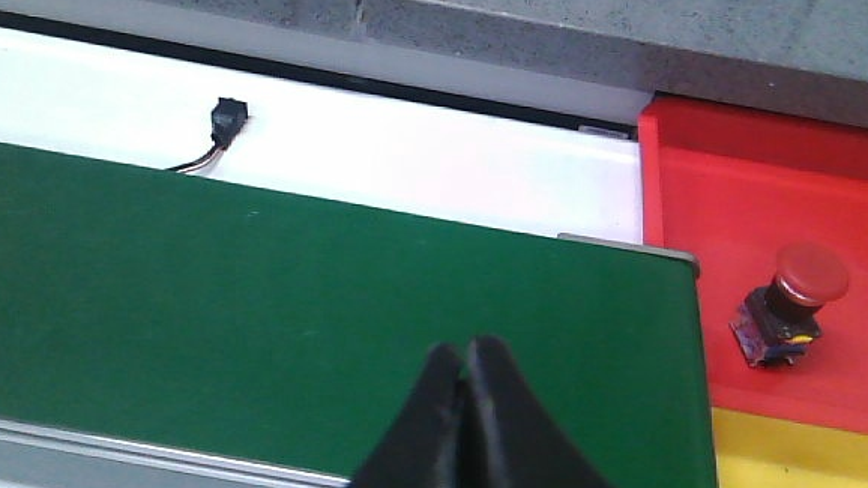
If this photo were flipped vertically, would the red button at column 813, row 274 appear on the right or left side of the gripper?
A) left
B) right
B) right
Relative to the yellow tray at column 789, row 476, is steering to the right a move toward or away from it?
A) toward
B) away from
A) toward
